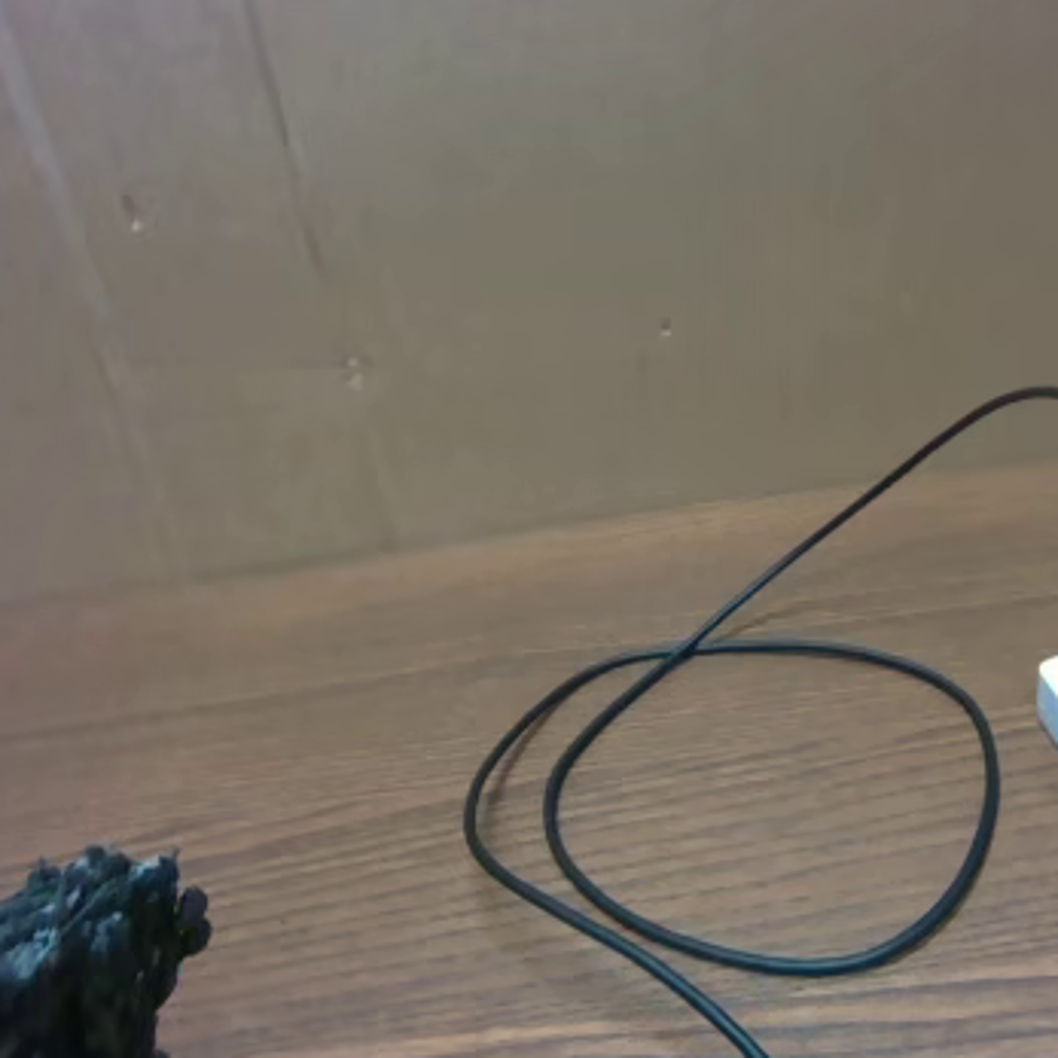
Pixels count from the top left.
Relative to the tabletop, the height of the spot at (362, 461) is 6.7 centimeters.
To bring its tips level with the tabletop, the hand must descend 18.9 centimeters.
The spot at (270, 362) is 13.9 centimeters above the tabletop.
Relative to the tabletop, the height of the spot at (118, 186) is 25.1 centimeters.
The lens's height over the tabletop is 26.1 centimeters.
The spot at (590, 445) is 5.3 centimeters above the tabletop.
